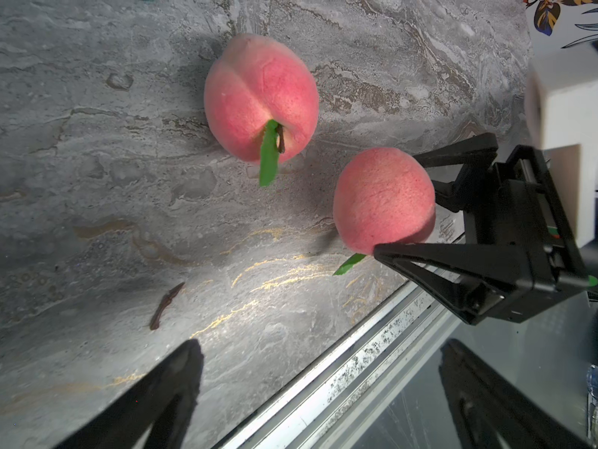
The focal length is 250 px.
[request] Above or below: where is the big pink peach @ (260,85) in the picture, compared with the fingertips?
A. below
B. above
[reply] B
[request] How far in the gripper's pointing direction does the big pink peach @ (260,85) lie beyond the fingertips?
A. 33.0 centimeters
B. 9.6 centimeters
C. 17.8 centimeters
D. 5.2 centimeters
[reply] B
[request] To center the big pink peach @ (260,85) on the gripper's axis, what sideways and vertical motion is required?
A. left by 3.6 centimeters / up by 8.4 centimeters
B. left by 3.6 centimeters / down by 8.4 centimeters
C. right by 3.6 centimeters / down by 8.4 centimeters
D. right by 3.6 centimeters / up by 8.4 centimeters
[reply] A
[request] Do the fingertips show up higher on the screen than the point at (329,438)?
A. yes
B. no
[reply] A
